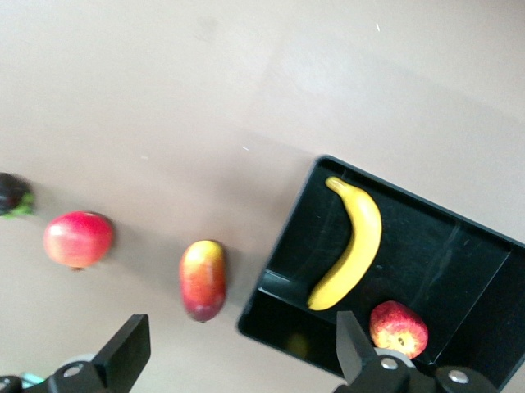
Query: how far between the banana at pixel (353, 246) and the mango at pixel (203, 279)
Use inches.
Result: Around 8.1 in
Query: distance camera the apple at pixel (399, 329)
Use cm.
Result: Around 43.0 cm
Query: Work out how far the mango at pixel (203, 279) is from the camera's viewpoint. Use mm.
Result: Around 430 mm
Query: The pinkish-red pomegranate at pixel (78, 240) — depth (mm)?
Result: Around 436 mm
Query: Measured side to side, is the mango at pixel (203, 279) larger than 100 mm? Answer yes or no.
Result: No
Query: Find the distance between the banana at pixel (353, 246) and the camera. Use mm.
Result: Around 423 mm
